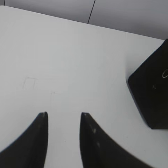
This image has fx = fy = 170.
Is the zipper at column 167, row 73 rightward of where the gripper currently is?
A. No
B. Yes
B
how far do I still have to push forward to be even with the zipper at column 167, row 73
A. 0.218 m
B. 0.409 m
A
